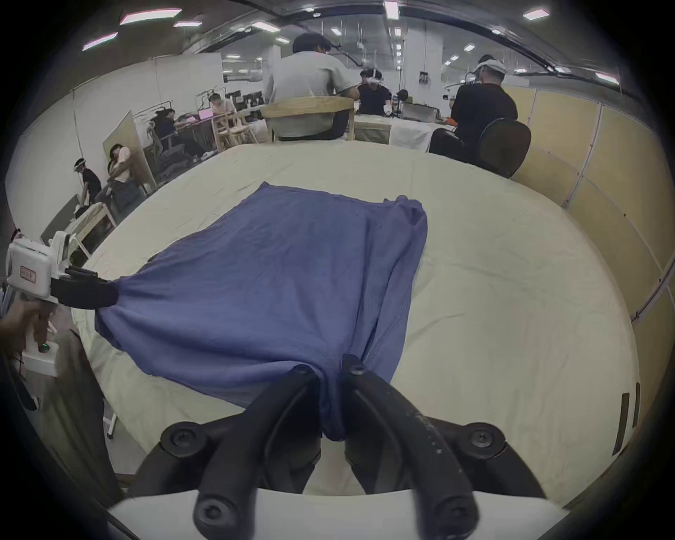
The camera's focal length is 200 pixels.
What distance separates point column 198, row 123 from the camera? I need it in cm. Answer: 222.8
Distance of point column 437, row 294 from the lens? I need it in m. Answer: 0.245
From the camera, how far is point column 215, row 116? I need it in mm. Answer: 2267
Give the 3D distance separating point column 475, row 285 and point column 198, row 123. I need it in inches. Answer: 162.0
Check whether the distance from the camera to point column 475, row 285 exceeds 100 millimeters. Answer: Yes
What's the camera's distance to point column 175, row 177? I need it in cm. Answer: 226.2
